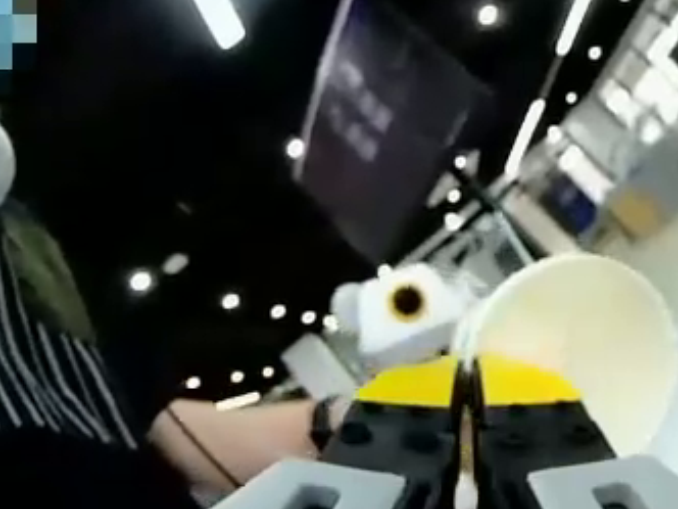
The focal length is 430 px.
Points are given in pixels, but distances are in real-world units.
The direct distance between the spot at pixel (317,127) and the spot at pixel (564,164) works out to 496.5 centimeters.
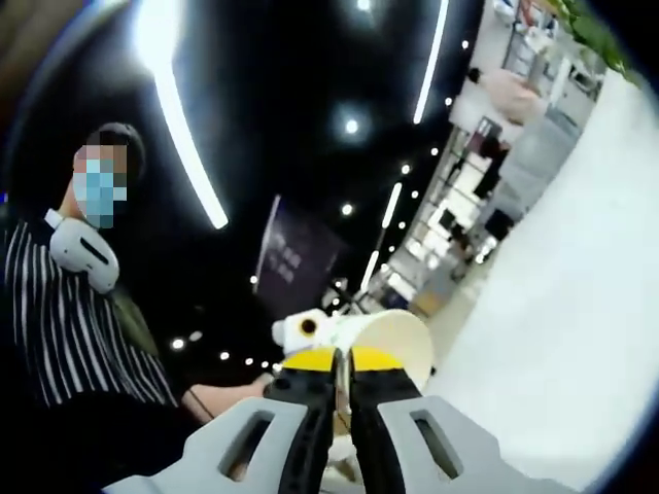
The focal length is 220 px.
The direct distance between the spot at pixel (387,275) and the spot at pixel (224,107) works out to 528.8 centimeters.
